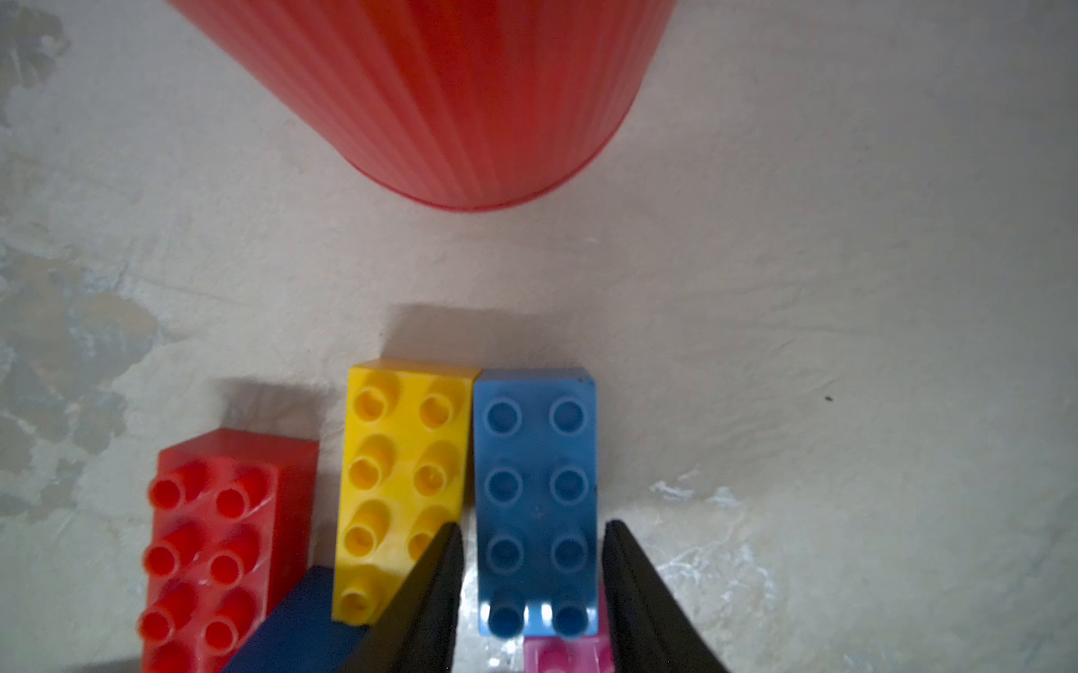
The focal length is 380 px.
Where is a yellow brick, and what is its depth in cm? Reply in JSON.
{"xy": [410, 400], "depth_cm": 9.9}
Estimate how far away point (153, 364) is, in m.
0.117
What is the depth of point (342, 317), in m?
0.116
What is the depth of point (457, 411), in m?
0.099
